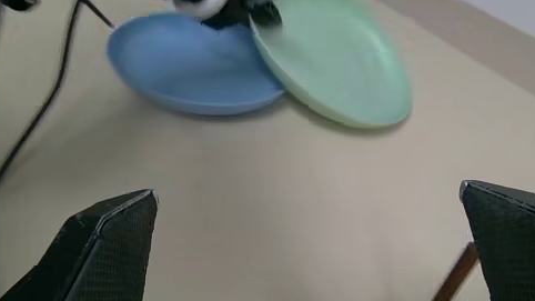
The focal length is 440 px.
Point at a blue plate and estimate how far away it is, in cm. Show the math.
Pixel: (155, 68)
Edge pixels: (108, 49), (279, 81)
Apparent size = √((279 − 108)² + (81 − 49)²) = 174 px
Real size ≈ 16.7 cm
Depth = focal length × real size ÷ apparent size = 440 × 16.7 ÷ 174 = 42.2 cm
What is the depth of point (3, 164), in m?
0.31
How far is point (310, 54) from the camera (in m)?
0.46
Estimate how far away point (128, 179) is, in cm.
31.9
